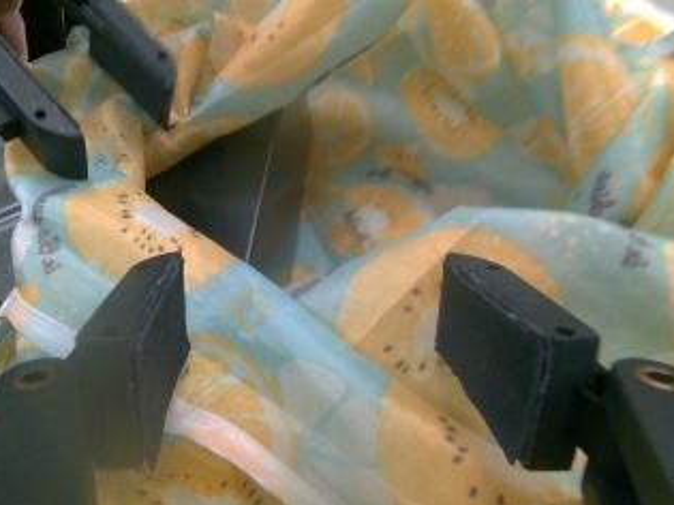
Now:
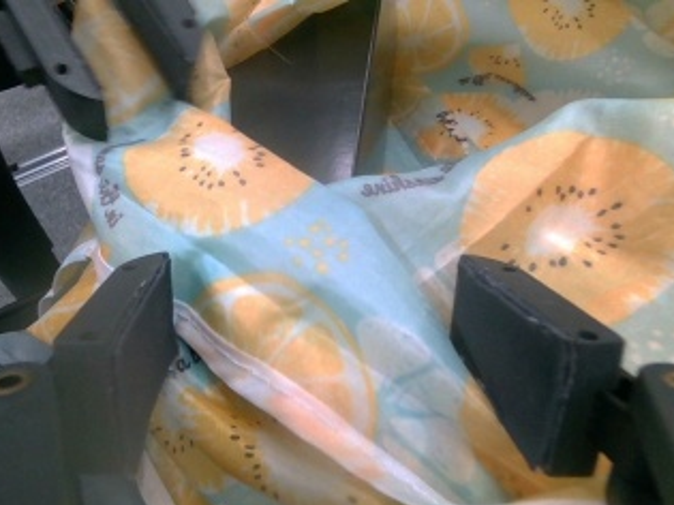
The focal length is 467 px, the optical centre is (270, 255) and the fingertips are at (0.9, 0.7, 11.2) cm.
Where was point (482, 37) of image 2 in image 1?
[387, 133]
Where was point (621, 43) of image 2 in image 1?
[499, 149]
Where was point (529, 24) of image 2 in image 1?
[426, 126]
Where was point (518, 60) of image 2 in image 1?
[418, 156]
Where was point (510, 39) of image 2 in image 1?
[411, 136]
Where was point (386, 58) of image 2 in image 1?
[299, 153]
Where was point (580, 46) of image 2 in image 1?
[468, 148]
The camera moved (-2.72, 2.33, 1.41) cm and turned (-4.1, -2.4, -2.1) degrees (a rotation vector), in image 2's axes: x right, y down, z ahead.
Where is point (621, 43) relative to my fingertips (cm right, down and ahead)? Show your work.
In image 1: (499, 149)
Lens distortion: small
Corrected for the turn = (499, 149) rotated by (4.1, 2.4, 2.1) degrees = (533, 120)
Parallax in x = 533 - 621 = -88 px
Pixels from centre = 533 - 270 = 263 px
Depth = (focal length * move right - pixels from centre * move ahead) / parallax = (467 * (-2.72) - 263 * 1.41) / (-88) = (-1270.24 - 370.83) / (-88) = -1641.07 / (-88) = 18.6 cm
Right of the camera = (x - centre x) * depth / focal length = (621 - 270) * 18.6 / 467 = 14.0 cm
Down from the camera = (y - centre y) * depth / focal length = (43 - 255) * 18.6 / 467 = -8.4 cm
Offset = (right, down, depth) - fingertips = (14.0, -8.4, 18.6) - (0.9, 0.7, 11.2) = (13.1, -9.1, 7.4) cm
Is that point where the fingertips would close? no
